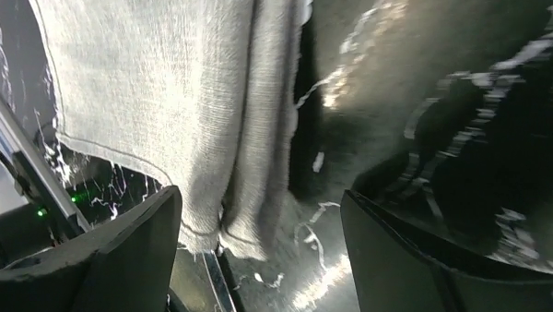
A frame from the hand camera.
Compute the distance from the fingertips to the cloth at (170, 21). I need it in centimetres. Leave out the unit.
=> 10.4
